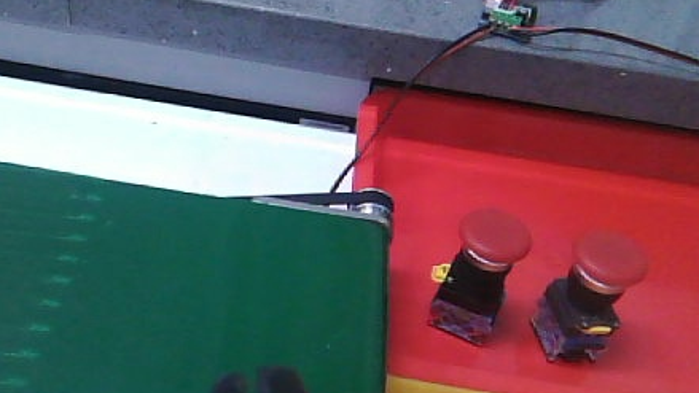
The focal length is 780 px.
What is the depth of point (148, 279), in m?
0.388
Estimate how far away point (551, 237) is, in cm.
53.1
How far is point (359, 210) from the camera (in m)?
0.436
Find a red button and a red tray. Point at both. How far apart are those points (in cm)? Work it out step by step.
Red button: at (495, 234), depth ≈ 41.8 cm
Red tray: at (452, 155), depth ≈ 58.3 cm
Difference across the image ≈ 6.0 cm
Depth difference = 58.3 − 41.8 = 16.5 cm
Straight-line distance = √(difference across the image² + depth difference²) = √(6.0² + 16.5²) = 17.6 cm
